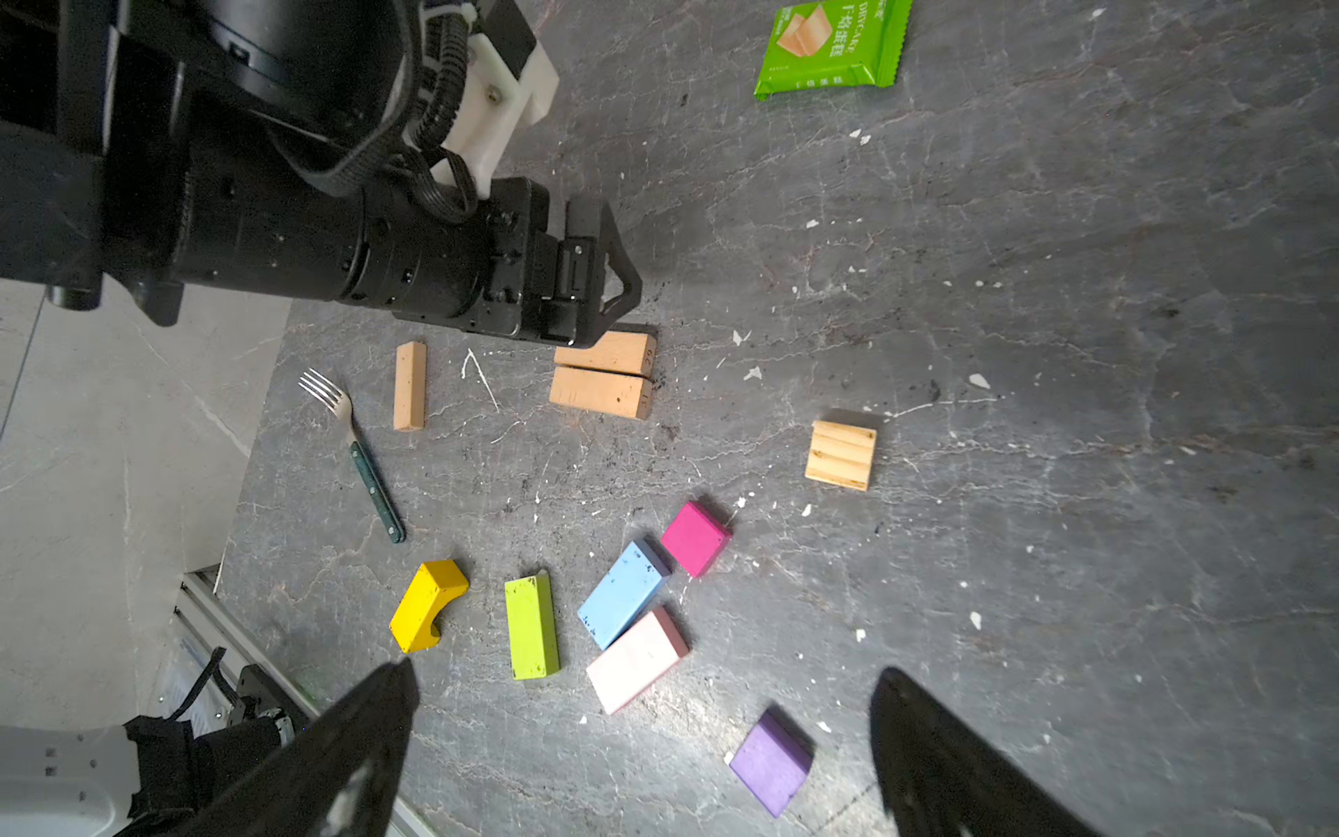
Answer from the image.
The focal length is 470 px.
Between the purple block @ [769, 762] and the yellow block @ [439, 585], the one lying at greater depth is the yellow block.
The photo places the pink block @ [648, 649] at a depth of 27 centimeters.
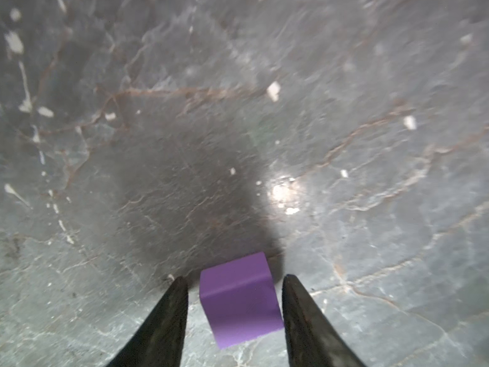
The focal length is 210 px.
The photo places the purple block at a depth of 9 centimeters.
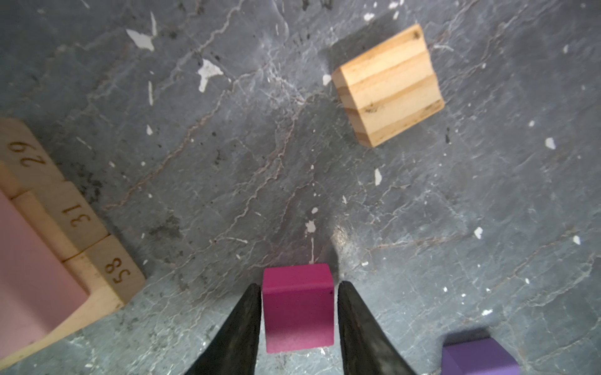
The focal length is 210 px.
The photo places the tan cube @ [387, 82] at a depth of 7 centimeters.
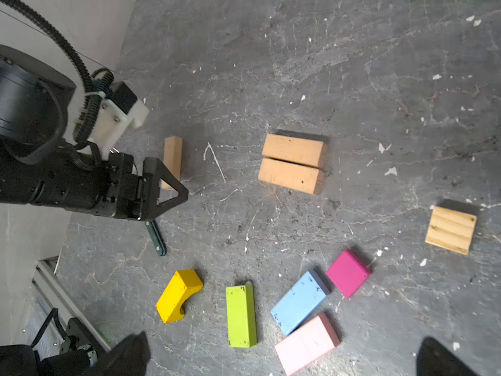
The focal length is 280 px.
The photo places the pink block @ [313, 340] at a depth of 26 centimeters.
